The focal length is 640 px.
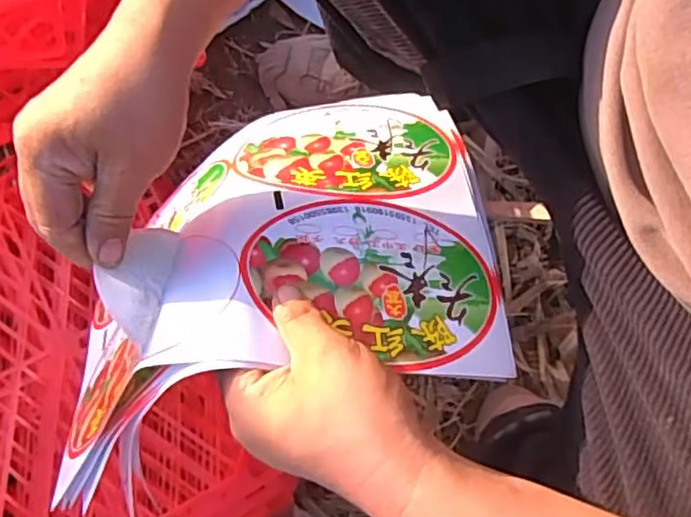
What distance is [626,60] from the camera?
326 mm

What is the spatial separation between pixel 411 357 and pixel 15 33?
468 mm

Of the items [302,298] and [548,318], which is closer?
[302,298]

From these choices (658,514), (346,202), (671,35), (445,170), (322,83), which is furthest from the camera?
(322,83)

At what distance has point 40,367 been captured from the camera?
611 mm

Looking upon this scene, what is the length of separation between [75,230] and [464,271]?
0.24 m

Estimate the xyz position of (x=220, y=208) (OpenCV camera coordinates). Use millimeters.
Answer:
(-81, -33, 417)

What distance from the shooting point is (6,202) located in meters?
0.64

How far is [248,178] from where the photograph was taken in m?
0.44

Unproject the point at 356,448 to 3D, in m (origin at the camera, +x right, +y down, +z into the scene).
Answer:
(0.005, 0.087, 0.300)

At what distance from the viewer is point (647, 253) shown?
0.34 m

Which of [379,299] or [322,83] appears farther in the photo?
[322,83]

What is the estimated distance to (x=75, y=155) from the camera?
31.8 cm

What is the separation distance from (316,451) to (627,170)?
21.3 centimetres

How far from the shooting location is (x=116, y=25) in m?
0.32

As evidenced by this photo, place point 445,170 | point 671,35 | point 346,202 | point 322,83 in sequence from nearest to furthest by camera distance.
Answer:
point 671,35
point 346,202
point 445,170
point 322,83

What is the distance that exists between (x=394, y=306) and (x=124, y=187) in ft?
0.56

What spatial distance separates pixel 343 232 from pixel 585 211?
0.485ft

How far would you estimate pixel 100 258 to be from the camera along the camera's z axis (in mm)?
343

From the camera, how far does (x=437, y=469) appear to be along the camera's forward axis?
30.0 centimetres

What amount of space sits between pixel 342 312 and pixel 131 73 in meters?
0.18

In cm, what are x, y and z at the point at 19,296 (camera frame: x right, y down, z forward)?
(-32.3, 3.7, 62.4)
